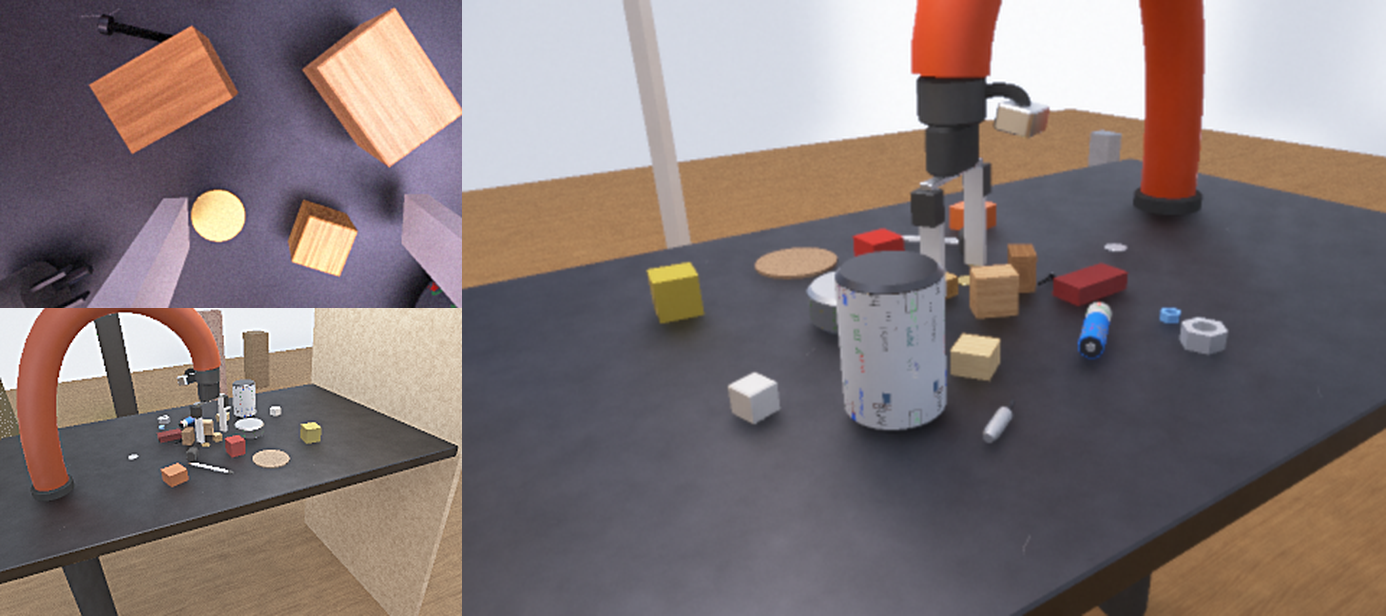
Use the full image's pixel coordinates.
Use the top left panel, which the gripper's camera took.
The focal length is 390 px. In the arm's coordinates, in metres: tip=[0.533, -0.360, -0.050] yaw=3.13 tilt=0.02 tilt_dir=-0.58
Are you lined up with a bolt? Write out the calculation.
Bolt: at (128, 30)
Where the gripper would land: (293, 208)
Offset right in the image ≈ -0.065 m
Offset up in the image ≈ 0.074 m
Image right, in the arm's axes = (cos(yaw), sin(yaw)) = (cos(3.13), sin(3.13)) = (-1.000, 0.012)
Image up, in the arm's axes = (-sin(yaw), cos(yaw)) = (-0.012, -1.000)
Move = offset right * image right + offset up * image up = -0.065 * (-1.000, 0.012) + 0.074 * (-0.012, -1.000) = (0.064, -0.075) m
New position = tip + move = (0.533, -0.360) + (0.064, -0.075) = (0.597, -0.435) m
Distance to move = sqrt(0.064^2 + (-0.075)^2) = 0.099 m
Lined up (within 0.02 m)? 0.099 >= 0.02, so no
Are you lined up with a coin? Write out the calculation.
Coin: at (218, 214)
Where the gripper would land: (293, 208)
Offset right in the image ≈ -0.033 m
Offset up in the image ≈ -0.001 m
Image right, in the arm's axes = (cos(yaw), sin(yaw)) = (cos(3.13), sin(3.13)) = (-1.000, 0.012)
Image up, in the arm's axes = (-sin(yaw), cos(yaw)) = (-0.012, -1.000)
Move = offset right * image right + offset up * image up = -0.033 * (-1.000, 0.012) + (-0.001) * (-0.012, -1.000) = (0.033, 0.001) m
New position = tip + move = (0.533, -0.360) + (0.033, 0.001) = (0.566, -0.359) m
Distance to move = sqrt(0.033^2 + 0.001^2) = 0.033 m
Lined up (within 0.02 m)? 0.033 >= 0.02, so no
